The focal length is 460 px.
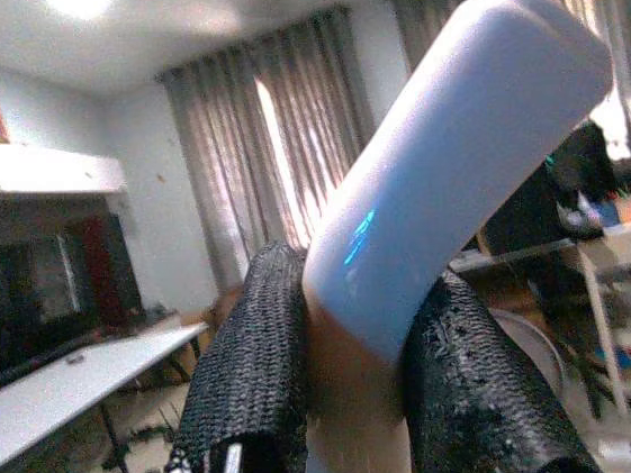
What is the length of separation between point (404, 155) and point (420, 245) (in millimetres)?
14

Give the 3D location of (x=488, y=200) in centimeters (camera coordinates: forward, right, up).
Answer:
(7.1, 2.7, 0.6)

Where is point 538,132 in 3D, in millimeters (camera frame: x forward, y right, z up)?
(68, 33, 16)

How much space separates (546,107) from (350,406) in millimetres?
55

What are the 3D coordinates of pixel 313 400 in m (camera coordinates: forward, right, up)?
(0.076, 0.000, -0.027)

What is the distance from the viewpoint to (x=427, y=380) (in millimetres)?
63

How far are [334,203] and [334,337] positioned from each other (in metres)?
0.022

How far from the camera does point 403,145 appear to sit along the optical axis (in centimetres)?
7.0

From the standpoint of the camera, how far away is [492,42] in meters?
0.066

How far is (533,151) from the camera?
2.76 inches

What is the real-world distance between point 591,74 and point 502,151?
0.017m

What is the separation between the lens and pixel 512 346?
6.4 centimetres

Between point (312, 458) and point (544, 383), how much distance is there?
0.042 metres

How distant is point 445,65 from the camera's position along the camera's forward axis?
6.9 centimetres

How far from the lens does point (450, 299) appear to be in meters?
0.071

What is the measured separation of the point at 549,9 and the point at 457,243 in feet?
0.121

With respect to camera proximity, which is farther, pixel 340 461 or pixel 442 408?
pixel 340 461

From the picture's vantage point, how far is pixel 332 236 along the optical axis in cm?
7.3

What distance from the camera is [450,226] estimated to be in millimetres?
70
